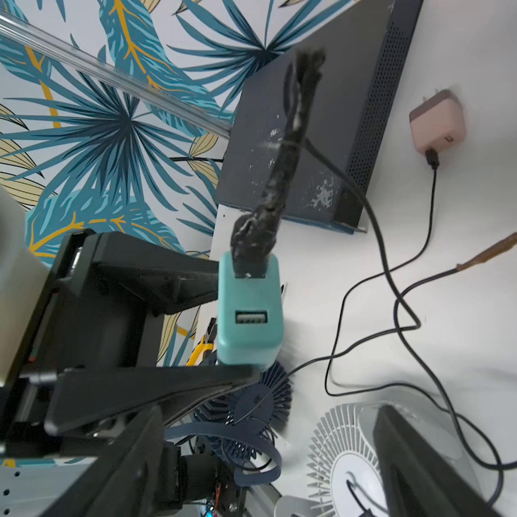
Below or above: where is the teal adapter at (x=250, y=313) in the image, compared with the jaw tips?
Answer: Above
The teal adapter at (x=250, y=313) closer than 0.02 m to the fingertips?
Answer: No
